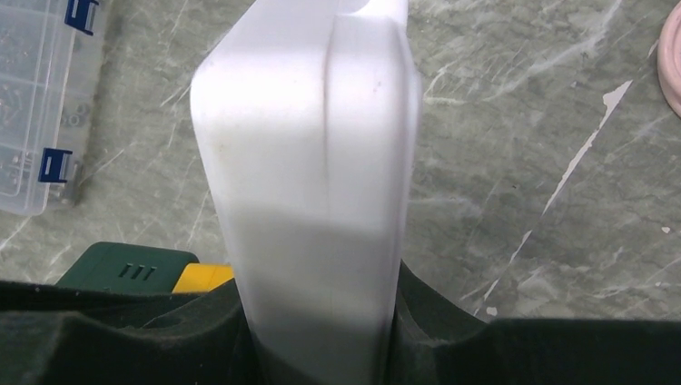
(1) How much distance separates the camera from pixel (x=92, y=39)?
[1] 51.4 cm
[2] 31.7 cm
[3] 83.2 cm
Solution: 2
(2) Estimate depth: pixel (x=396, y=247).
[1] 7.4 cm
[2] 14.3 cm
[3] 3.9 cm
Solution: 1
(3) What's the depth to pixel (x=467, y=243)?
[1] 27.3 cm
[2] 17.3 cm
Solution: 1
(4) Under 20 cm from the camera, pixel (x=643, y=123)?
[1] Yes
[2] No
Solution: 2
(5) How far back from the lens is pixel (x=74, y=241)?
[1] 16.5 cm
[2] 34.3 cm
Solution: 2
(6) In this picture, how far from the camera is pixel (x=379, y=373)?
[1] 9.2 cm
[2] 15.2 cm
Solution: 1
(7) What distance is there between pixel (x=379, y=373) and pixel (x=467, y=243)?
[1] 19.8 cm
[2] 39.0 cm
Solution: 1
